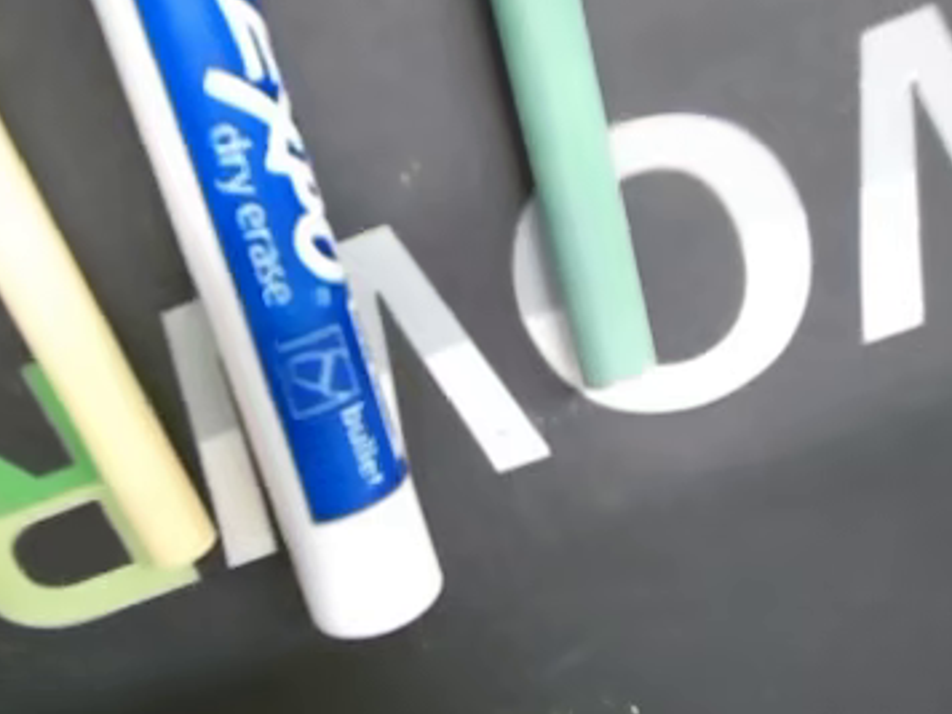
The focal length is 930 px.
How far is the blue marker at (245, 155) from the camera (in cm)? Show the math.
Physical size ≈ 1.6 cm
Edges: (160, 186), (301, 136)
Apparent size = √((301 - 160)² + (186 - 136)²) = 150 px
Distance = focal length · physical size / apparent size = 930 · 1.6 / 150 = 9.9 cm
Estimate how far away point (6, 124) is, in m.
0.115
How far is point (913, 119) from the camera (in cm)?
11.5
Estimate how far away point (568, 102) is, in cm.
10.6
